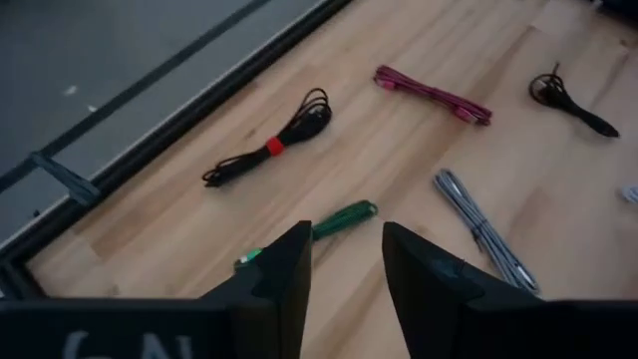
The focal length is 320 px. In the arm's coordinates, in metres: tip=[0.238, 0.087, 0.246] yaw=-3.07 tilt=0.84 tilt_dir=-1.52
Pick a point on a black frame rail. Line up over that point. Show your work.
Black frame rail: pixel (21, 288)
Going straight down, the gripper lands at: (326, 319)
Offset right in the picture: about -0.329 m
Offset up in the picture: about 0.028 m
Picture right, in the arm's axes = (cos(yaw), sin(yaw)) = (cos(-3.07), sin(-3.07)) = (-0.997, -0.072)
Picture up, in the arm's axes = (-sin(yaw), cos(yaw)) = (0.072, -0.997)
Move = offset right * picture right + offset up * picture up = -0.329 * (-0.997, -0.072) + 0.028 * (0.072, -0.997) = (0.330, -0.004) m
Target = tip + move = (0.238, 0.087) + (0.330, -0.004) = (0.568, 0.083) m
Distance to move = sqrt(0.330^2 + (-0.004)^2) = 0.330 m
Lined up already (within 0.02 m)? 0.330 >= 0.02, so no
